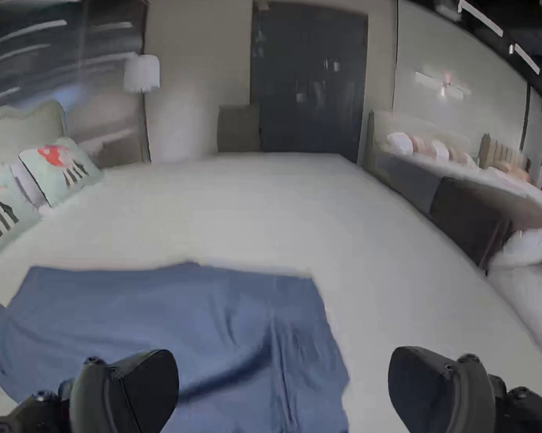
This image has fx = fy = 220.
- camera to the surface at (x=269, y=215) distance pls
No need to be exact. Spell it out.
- five hundred forty-six millimetres
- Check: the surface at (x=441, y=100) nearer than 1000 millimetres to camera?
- no
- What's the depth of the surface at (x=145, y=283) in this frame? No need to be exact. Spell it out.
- three hundred twenty-four millimetres
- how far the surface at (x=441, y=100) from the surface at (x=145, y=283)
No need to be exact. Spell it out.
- three thousand nine hundred ten millimetres
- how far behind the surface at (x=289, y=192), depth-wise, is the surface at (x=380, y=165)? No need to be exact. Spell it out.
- one thousand seven hundred fifty-nine millimetres
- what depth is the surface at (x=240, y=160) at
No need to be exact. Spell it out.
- one thousand one hundred sixty-three millimetres
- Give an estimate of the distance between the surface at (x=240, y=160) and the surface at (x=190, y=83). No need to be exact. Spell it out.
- one thousand nine hundred eighty-two millimetres
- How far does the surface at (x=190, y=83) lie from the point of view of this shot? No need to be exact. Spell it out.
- two thousand three hundred fifty-three millimetres
